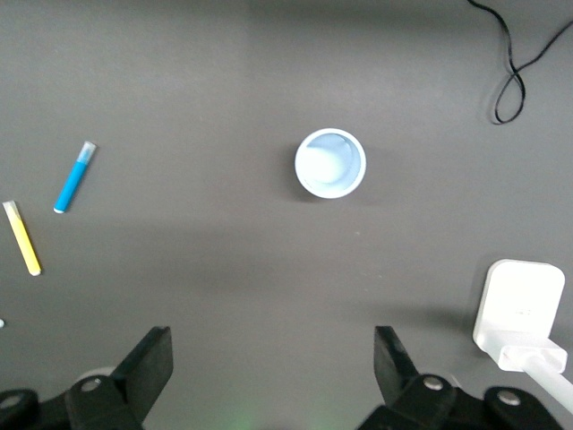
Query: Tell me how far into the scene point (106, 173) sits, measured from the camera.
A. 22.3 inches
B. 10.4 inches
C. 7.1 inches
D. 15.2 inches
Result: A
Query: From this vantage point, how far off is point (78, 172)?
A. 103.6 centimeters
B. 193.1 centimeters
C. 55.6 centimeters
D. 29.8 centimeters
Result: C
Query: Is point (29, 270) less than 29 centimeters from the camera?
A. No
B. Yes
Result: A
